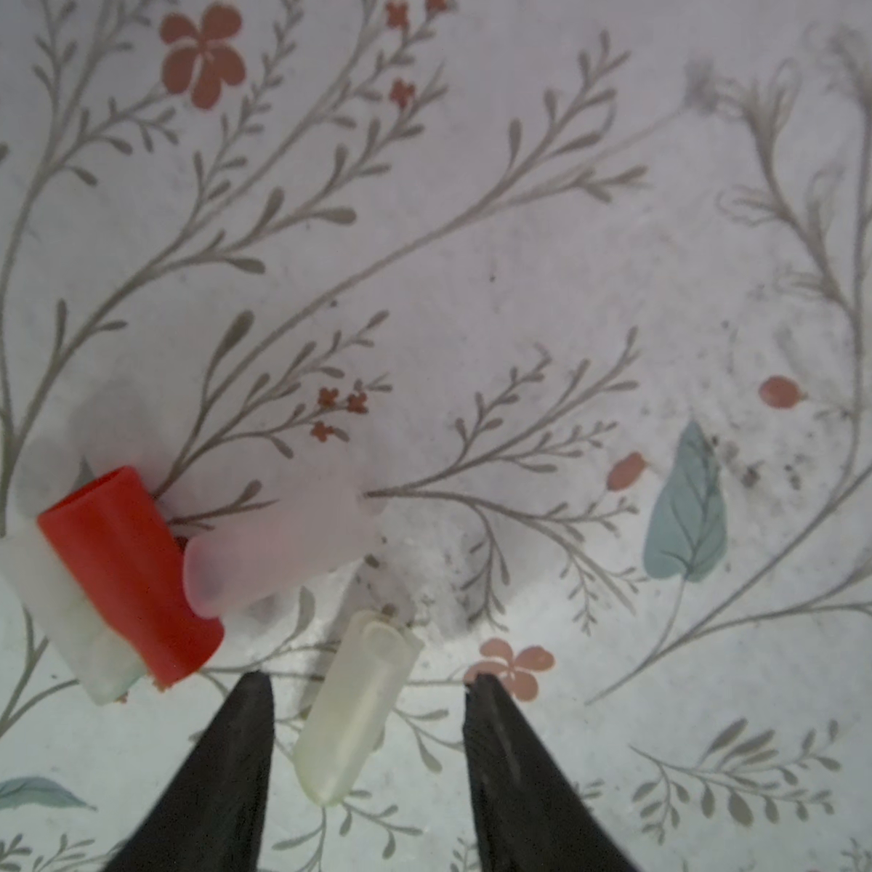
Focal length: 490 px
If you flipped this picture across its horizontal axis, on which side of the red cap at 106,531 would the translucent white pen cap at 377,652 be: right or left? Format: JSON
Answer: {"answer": "right"}
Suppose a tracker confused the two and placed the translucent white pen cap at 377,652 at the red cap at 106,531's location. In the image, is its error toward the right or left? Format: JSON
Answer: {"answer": "left"}
